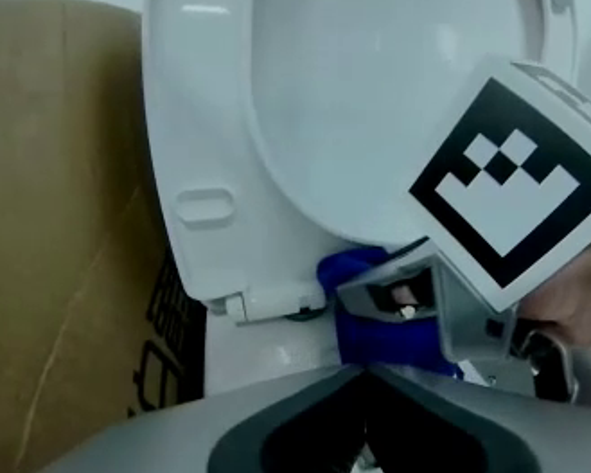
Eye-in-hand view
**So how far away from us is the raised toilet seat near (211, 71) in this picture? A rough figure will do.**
about 15 cm

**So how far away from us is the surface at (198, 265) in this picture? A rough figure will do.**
about 23 cm

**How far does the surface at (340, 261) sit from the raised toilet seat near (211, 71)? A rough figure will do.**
about 17 cm

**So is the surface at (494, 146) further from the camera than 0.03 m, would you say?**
yes

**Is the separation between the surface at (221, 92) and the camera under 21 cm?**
yes

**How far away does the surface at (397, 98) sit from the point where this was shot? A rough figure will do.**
about 18 cm

